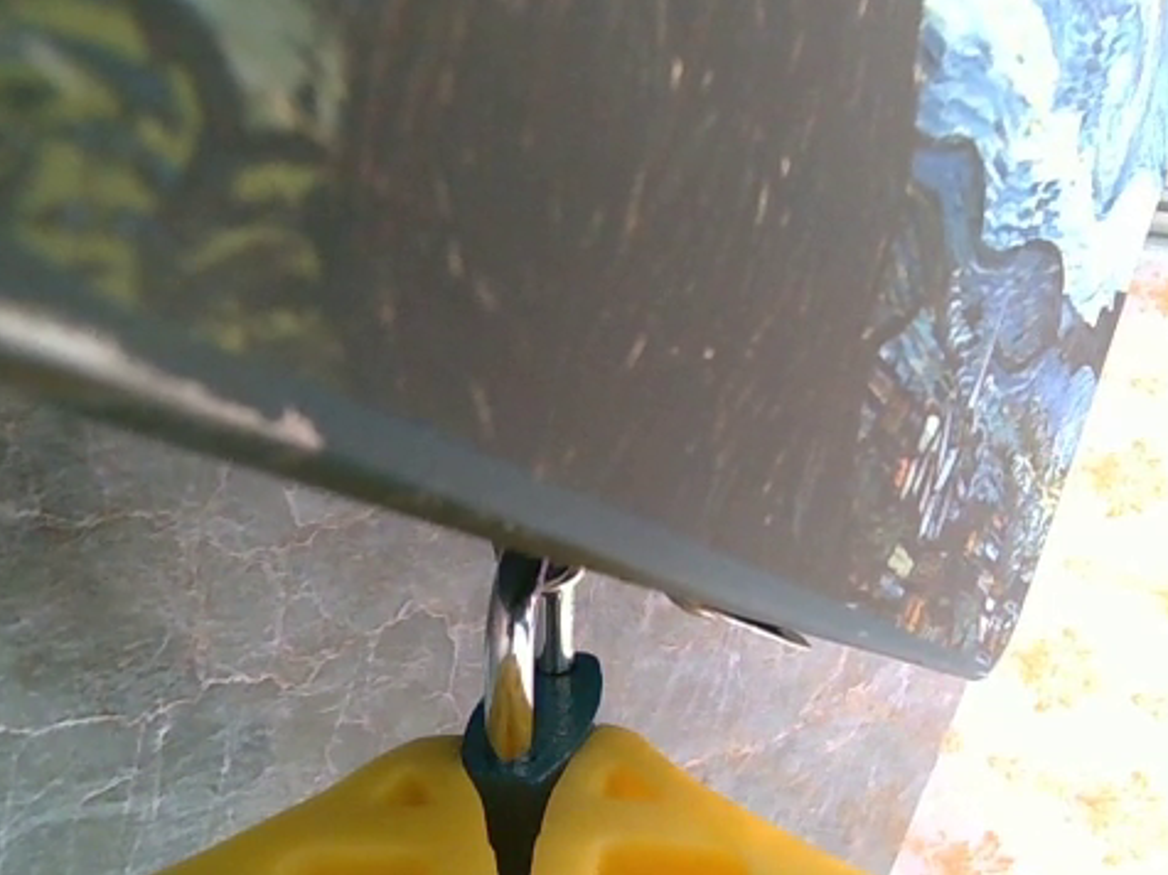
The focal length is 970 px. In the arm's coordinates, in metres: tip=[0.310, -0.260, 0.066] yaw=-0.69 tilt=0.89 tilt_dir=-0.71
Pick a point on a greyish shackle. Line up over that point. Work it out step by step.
Greyish shackle: at (517, 647)
Where the gripper would land: (187, 596)
Gap right in the picture: about 0.005 m
Gap up in the picture: about 0.013 m (as if seen from straight overhead; perspective puts the point's pixel below the landing spot)
Picture right, in the arm's axes = (cos(yaw), sin(yaw)) = (cos(-0.69), sin(-0.69)) = (0.771, -0.637)
Picture up, in the arm's axes = (-sin(yaw), cos(yaw)) = (0.637, 0.771)
Move = gap right * picture right + gap up * picture up = 0.005 * (0.771, -0.637) + 0.013 * (0.637, 0.771) = (0.012, 0.007) m
Target = tip + move = (0.310, -0.260) + (0.012, 0.007) = (0.322, -0.253) m
Length of the move = sqrt(0.012^2 + 0.007^2) = 0.014 m
Lined up before moving (within 0.02 m)? 0.014 < 0.02, so yes
